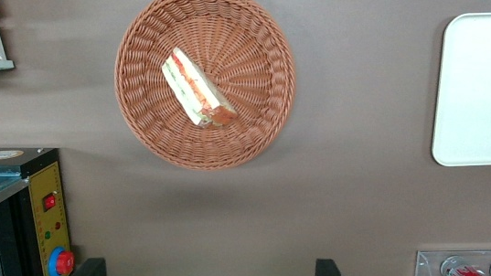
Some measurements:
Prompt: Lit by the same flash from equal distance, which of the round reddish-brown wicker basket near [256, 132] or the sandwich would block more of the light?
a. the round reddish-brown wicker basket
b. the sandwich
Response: a. the round reddish-brown wicker basket

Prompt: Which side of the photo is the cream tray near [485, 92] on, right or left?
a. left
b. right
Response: b. right

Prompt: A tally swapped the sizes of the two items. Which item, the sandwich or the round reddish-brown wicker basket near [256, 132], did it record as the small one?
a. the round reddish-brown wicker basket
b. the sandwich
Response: a. the round reddish-brown wicker basket

